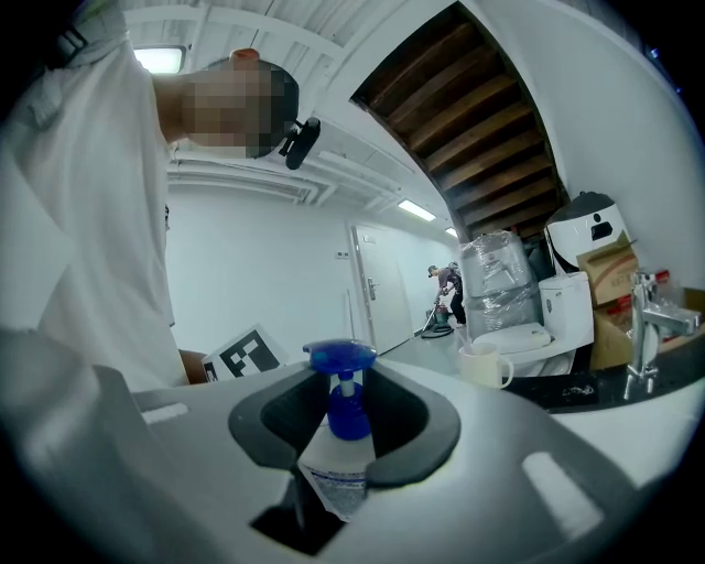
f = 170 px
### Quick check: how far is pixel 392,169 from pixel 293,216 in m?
1.53 metres

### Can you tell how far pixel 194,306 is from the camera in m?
1.23 metres

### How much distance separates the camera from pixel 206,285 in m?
1.33 metres

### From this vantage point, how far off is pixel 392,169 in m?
2.09 metres

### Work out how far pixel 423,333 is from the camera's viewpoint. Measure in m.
2.78 metres

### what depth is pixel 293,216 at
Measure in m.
2.03 metres

